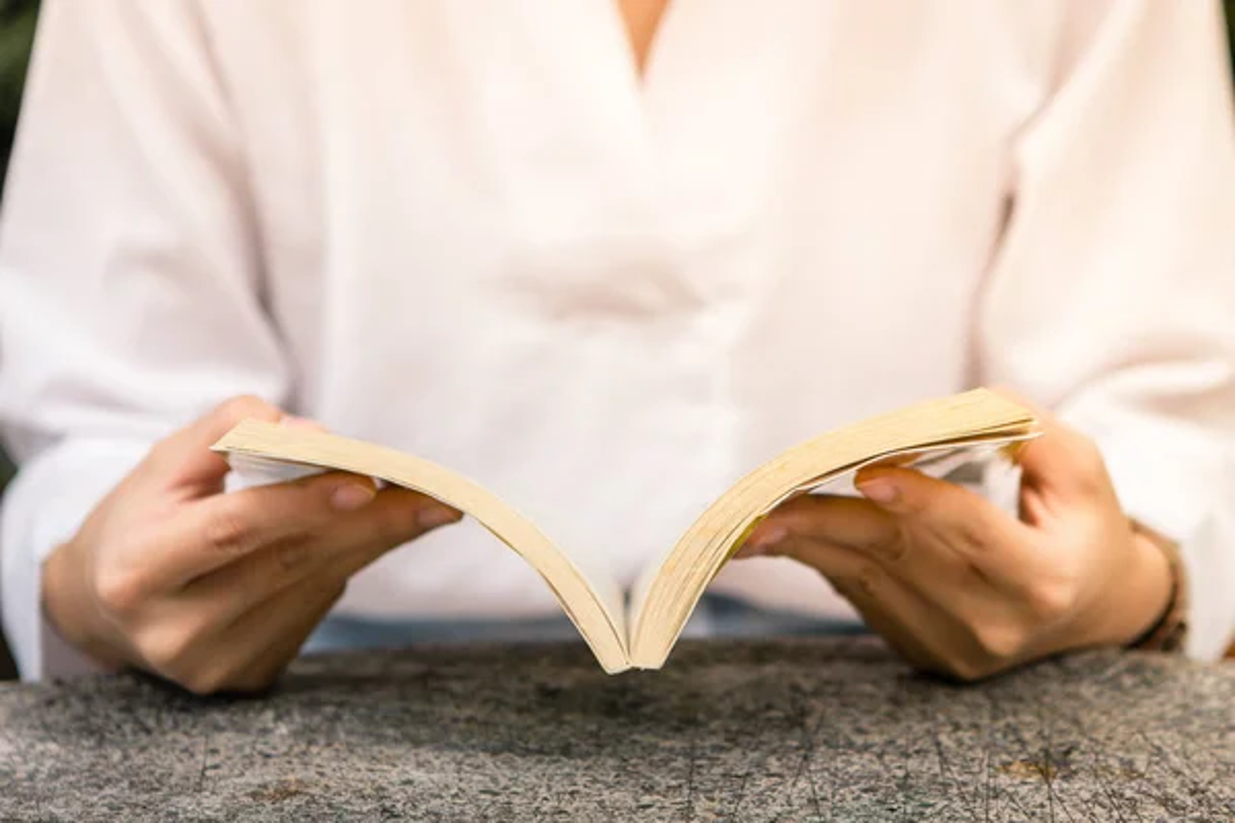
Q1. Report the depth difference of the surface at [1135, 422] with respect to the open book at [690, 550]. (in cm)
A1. Around 25 centimetres deeper.

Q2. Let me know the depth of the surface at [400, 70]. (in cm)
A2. Its depth is about 80 centimetres.

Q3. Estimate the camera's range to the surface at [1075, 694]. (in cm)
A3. The camera is 68 centimetres from the surface at [1075, 694].

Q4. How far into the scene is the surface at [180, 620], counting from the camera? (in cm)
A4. About 64 centimetres.

